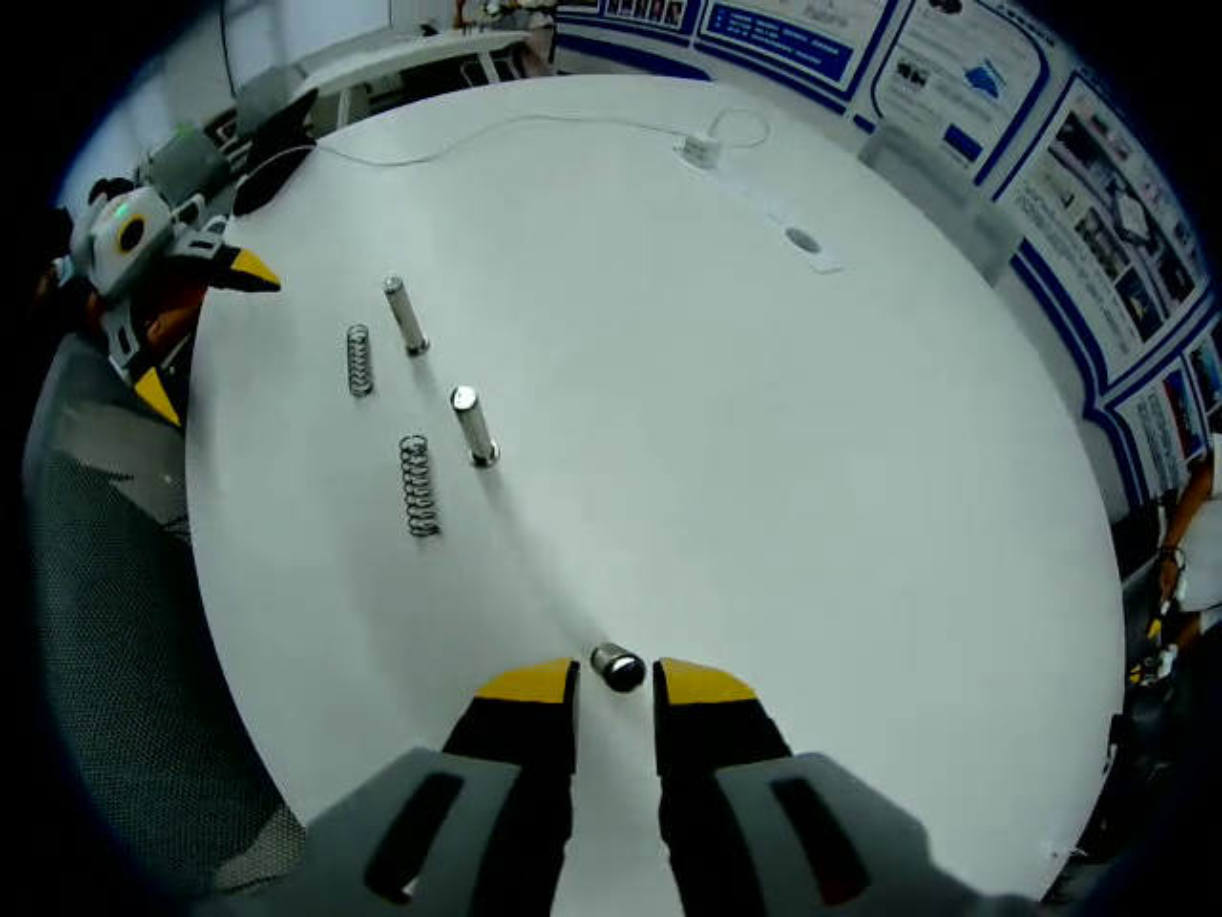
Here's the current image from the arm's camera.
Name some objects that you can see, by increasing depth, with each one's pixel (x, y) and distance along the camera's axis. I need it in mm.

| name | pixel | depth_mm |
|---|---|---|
| metal cylinder | [466, 407] | 157 |
| metal coil spring | [413, 449] | 205 |
| metal cylinder | [417, 342] | 220 |
| metal coil spring | [358, 344] | 223 |
| white desk | [520, 394] | 228 |
| white plug | [703, 151] | 349 |

